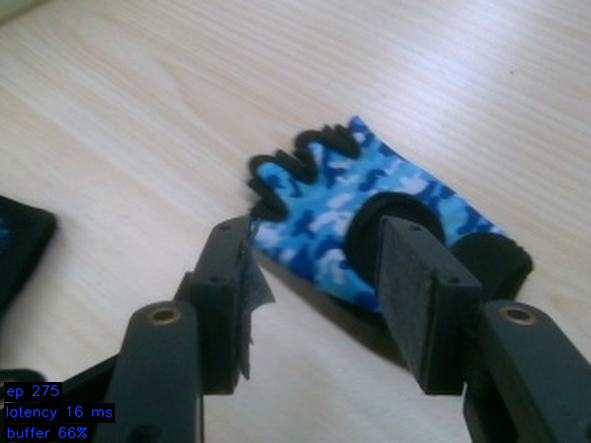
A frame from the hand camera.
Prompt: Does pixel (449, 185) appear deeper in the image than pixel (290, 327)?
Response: Yep

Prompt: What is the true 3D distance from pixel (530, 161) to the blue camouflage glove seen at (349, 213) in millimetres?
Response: 119

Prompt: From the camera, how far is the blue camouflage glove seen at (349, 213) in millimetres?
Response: 175

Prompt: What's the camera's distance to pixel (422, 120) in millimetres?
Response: 230

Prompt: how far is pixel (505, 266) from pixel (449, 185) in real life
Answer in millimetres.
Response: 63

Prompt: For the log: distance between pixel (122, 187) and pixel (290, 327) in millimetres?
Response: 100

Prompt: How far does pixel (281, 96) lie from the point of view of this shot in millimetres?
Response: 227

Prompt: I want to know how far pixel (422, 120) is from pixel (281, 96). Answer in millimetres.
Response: 81

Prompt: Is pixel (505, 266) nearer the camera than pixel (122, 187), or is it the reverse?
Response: pixel (505, 266)

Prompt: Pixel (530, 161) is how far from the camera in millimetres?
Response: 223

